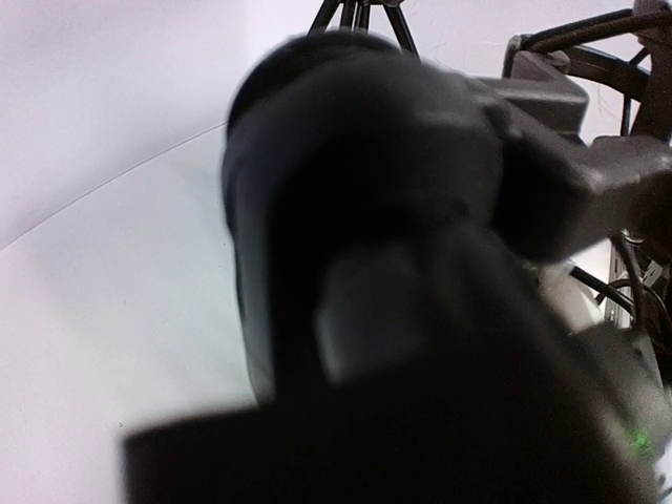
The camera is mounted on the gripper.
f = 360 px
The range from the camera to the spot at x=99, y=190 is 48.8 cm.
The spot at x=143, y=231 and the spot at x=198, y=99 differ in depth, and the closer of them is the spot at x=143, y=231.
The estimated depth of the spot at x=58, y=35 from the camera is 34.4 cm.
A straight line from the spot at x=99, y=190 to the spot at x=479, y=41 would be 75.7 cm long.
